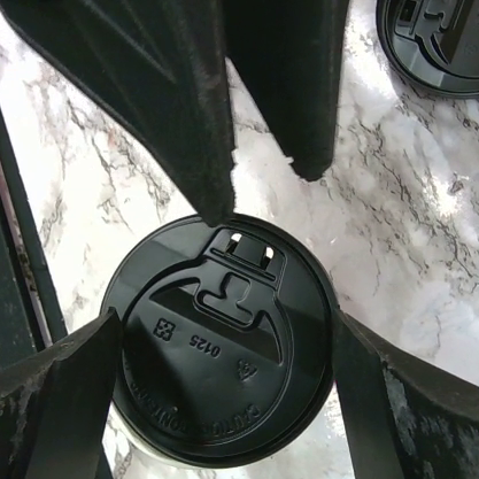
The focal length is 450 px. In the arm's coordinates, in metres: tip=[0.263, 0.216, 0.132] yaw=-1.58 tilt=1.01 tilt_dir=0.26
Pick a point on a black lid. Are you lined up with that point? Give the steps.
Black lid: pixel (462, 43)
Where the gripper would land if it went straight down: (225, 326)
Error right in the picture: about 0.084 m
Error up in the picture: about 0.138 m
Picture right, in the arm's axes = (cos(yaw), sin(yaw)) = (cos(-1.58), sin(-1.58)) = (-0.009, -1.000)
Picture up, in the arm's axes = (-sin(yaw), cos(yaw)) = (1.000, -0.009)
Move = error right * picture right + error up * picture up = 0.084 * (-0.009, -1.000) + 0.138 * (1.000, -0.009) = (0.137, -0.085) m
Target = tip + move = (0.263, 0.216) + (0.137, -0.085) = (0.400, 0.131) m
Distance to move = sqrt(0.137^2 + (-0.085)^2) = 0.161 m
Lined up (within 0.02 m)? 0.161 >= 0.02, so no
